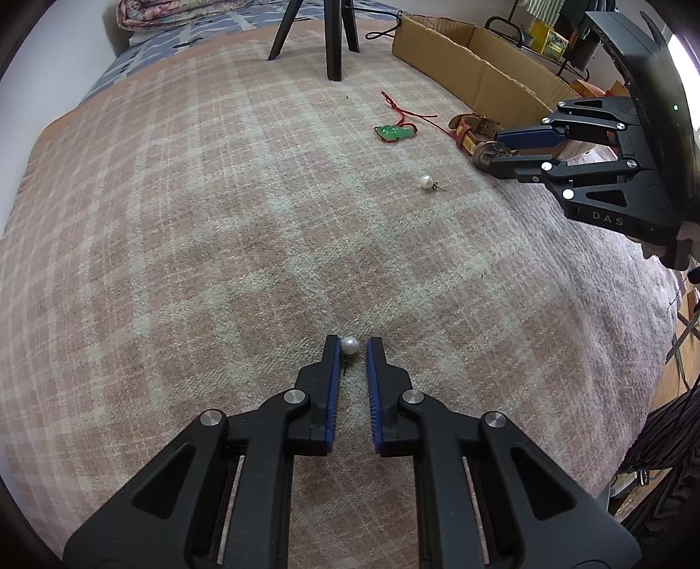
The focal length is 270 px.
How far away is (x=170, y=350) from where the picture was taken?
4.24 inches

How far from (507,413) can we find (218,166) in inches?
9.02

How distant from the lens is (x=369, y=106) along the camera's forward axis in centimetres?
19.8

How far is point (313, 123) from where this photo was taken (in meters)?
0.180

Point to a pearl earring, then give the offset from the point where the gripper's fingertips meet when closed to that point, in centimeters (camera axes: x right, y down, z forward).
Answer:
(350, 346), offset (0.0, -0.4, -1.2)

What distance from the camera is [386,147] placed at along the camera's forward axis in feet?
0.573

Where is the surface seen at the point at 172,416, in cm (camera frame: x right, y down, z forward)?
(-8.6, 6.7, 9.5)

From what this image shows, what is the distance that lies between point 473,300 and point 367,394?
0.074 meters

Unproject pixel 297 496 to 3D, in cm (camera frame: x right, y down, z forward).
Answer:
(-2.4, 9.9, 9.0)

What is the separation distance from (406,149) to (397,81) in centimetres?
12.7

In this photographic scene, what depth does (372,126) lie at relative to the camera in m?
0.184

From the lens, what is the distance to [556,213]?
17.4 centimetres

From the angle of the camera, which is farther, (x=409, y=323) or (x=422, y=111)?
(x=422, y=111)

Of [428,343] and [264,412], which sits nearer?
[264,412]

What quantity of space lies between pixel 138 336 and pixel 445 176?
0.214m

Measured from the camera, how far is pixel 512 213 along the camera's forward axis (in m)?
0.165

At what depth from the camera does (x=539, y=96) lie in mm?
246

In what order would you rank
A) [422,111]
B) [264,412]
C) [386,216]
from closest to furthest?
[264,412] → [386,216] → [422,111]
